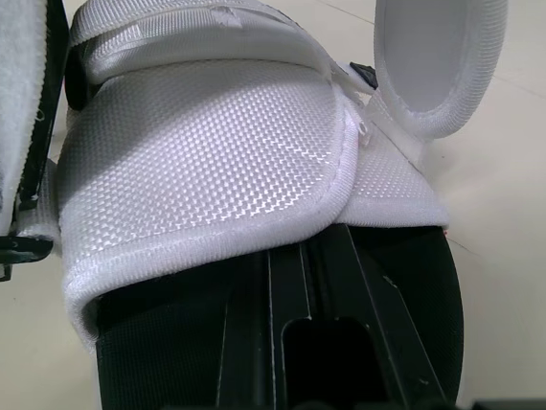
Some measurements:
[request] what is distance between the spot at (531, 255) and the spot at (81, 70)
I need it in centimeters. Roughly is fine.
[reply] 15 centimeters
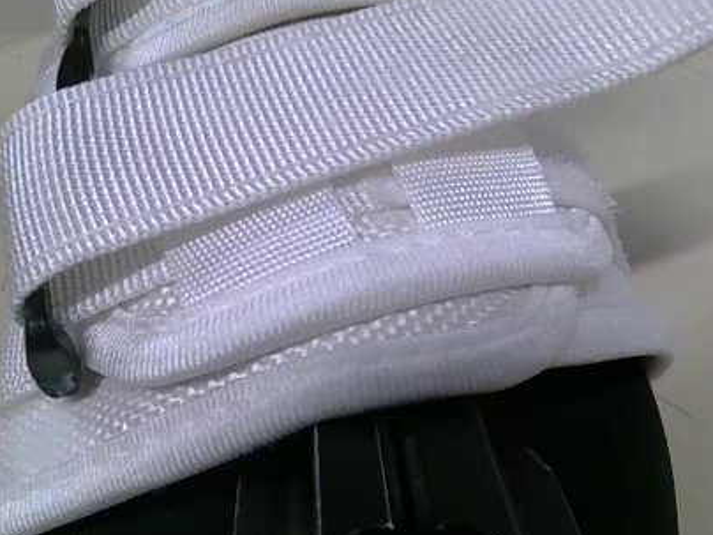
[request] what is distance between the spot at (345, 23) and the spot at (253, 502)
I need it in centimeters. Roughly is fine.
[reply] 6 centimeters
